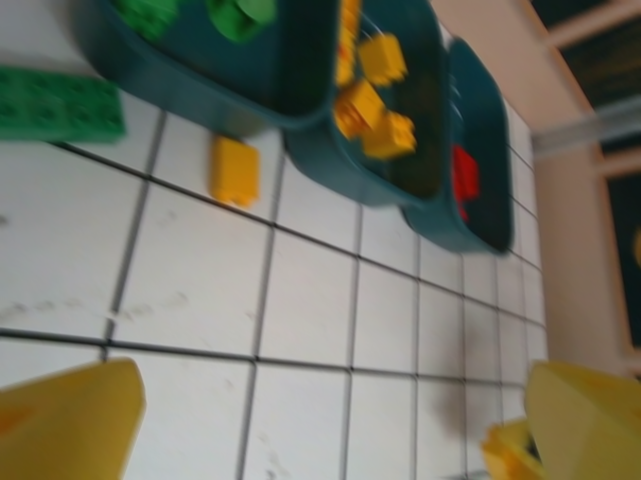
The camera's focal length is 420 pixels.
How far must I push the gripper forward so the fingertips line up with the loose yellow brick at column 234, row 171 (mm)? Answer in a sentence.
The gripper's remaining advance to be level with the loose yellow brick at column 234, row 171 is 207 millimetres.
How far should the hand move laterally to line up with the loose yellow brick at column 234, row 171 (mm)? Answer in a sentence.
The left-right offset of the loose yellow brick at column 234, row 171 with respect to the end effector is 67 millimetres to the left.
